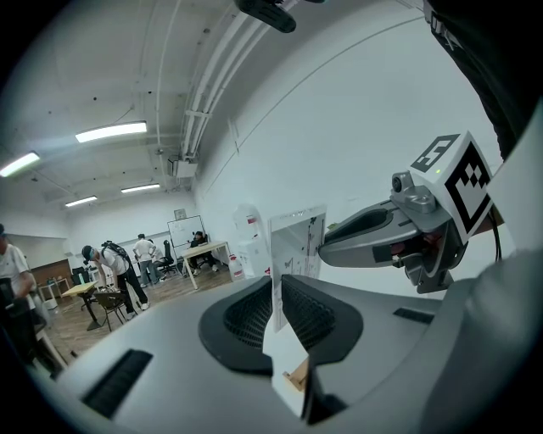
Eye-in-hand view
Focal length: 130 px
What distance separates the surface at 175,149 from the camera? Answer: 2.4m
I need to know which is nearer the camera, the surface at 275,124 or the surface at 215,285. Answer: the surface at 275,124
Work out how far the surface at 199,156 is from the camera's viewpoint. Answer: 3.0m
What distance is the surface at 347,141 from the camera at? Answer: 0.7m
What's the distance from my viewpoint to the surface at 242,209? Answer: 1.5m
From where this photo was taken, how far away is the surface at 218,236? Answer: 3.0m
